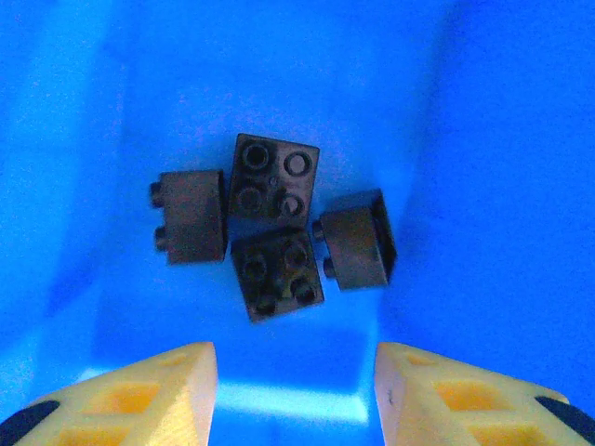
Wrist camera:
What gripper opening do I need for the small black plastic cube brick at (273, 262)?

approx. 31 mm

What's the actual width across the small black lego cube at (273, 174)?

approx. 32 mm

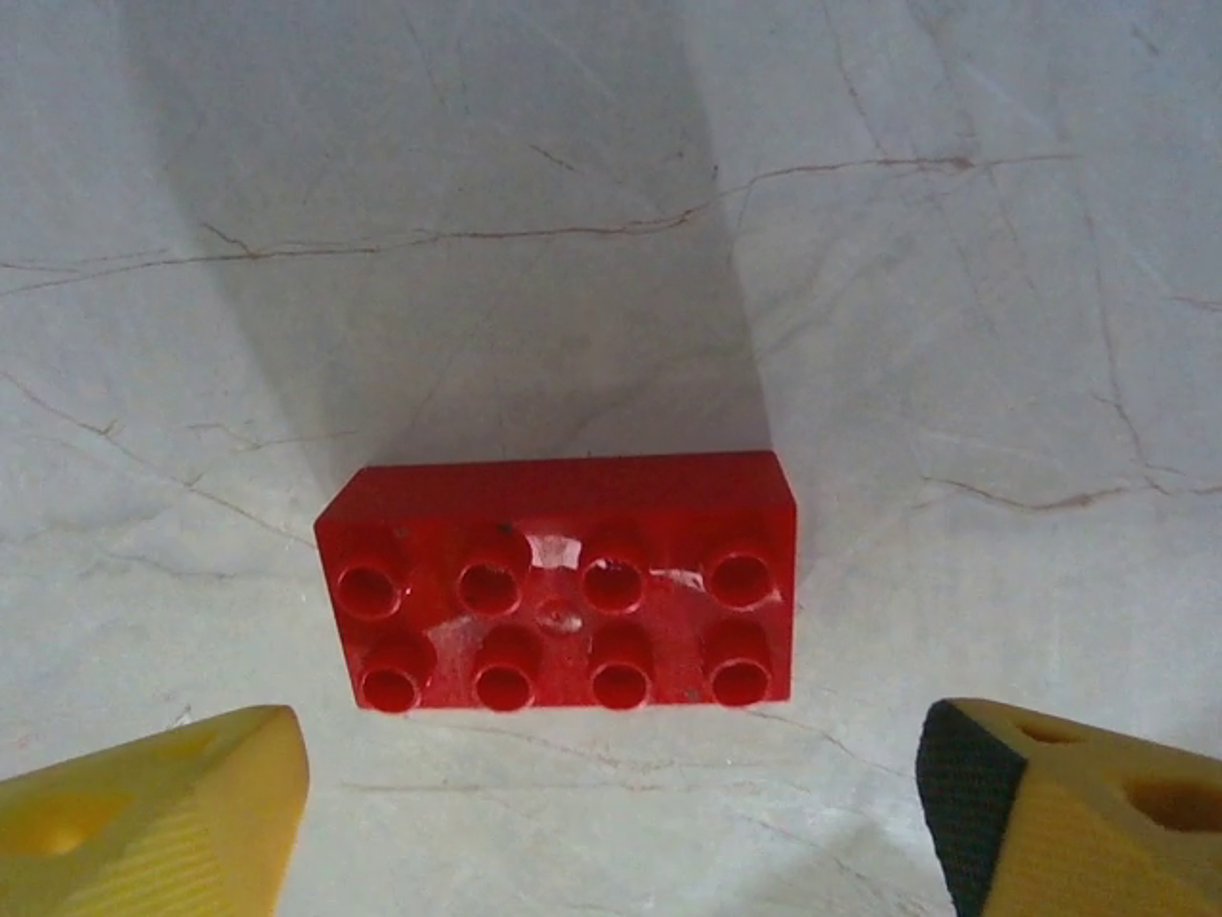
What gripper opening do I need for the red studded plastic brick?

approx. 35 mm

